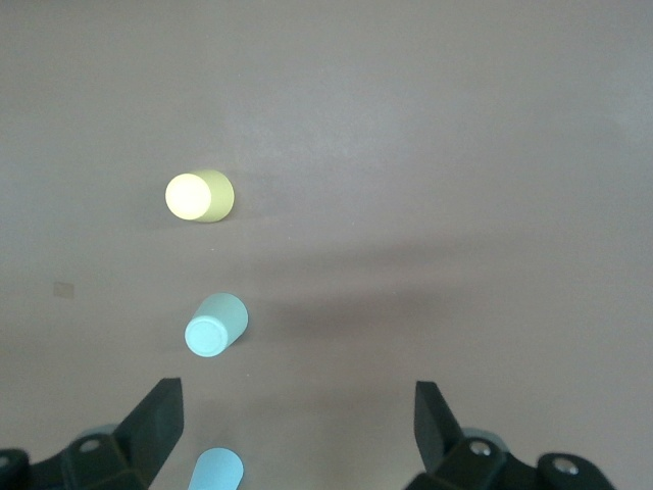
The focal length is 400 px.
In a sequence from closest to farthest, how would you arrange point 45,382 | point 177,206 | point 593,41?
point 177,206 < point 593,41 < point 45,382

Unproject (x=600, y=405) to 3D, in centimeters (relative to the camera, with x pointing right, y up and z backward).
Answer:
(41.8, -24.5, -60.3)

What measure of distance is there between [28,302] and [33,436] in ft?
0.716

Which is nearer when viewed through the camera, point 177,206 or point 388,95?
point 177,206

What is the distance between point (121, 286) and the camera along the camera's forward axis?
0.583 metres

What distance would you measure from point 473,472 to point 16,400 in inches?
29.75

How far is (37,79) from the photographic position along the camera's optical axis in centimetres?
54.1

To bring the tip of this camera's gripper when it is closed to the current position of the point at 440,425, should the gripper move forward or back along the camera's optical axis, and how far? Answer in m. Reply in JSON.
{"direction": "back", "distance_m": 0.046}

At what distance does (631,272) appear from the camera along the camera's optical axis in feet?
1.880

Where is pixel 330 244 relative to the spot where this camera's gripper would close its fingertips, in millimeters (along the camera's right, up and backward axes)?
(12, 63, -407)

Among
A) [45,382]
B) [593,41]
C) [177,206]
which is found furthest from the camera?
[45,382]

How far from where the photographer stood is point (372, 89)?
0.540m

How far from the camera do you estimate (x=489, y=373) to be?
1.957ft

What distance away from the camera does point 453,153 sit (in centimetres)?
55.2

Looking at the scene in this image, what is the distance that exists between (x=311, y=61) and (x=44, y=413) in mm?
670

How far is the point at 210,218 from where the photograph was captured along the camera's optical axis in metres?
0.529

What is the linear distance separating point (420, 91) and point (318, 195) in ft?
0.656

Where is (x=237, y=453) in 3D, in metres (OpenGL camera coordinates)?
(-0.145, -0.328, -0.620)

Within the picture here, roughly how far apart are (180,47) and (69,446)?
547mm

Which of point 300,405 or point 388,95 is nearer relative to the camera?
point 388,95

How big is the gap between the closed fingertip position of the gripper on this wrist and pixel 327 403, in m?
0.478

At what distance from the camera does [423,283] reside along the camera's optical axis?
22.74 inches

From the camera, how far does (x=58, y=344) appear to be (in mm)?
597

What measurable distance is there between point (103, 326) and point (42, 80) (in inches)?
14.12

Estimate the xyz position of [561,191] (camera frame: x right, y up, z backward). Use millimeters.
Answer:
(331, 79, -558)

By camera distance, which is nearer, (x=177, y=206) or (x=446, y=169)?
(x=177, y=206)

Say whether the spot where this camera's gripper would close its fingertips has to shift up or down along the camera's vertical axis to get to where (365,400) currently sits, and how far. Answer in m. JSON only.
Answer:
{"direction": "down", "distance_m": 0.177}
